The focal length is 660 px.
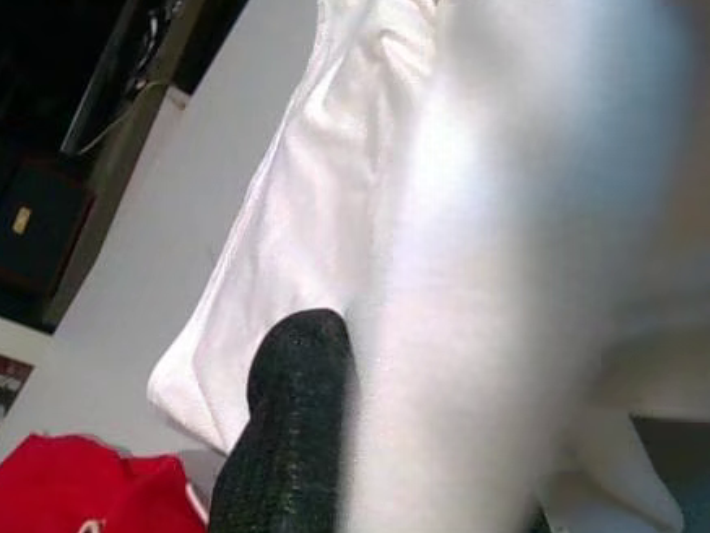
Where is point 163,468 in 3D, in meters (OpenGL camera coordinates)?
(-0.093, -0.099, -0.309)

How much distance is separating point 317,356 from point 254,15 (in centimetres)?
64.7

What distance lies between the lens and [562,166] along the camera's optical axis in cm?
7.7

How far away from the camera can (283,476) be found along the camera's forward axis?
0.061m

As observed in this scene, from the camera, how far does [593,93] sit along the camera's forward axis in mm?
78

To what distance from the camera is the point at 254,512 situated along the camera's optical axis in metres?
0.061

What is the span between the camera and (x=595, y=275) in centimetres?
7.7

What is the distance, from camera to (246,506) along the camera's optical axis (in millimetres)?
63

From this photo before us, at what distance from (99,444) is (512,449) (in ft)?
1.589

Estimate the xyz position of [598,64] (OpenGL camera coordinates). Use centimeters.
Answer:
(2.8, 2.3, -7.9)

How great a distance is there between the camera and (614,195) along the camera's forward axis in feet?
0.257

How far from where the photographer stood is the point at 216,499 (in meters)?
0.070

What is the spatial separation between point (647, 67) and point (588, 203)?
0.017 metres

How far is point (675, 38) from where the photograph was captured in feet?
0.263

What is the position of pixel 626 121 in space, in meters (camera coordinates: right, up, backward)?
(0.031, 0.016, -0.079)
